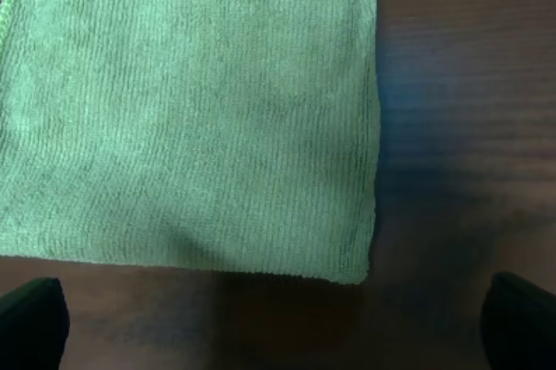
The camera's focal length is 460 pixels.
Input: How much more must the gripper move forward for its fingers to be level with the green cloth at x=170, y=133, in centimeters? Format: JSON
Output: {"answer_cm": 7.0}
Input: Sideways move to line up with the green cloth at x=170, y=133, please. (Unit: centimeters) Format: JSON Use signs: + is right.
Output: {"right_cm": -3.2}
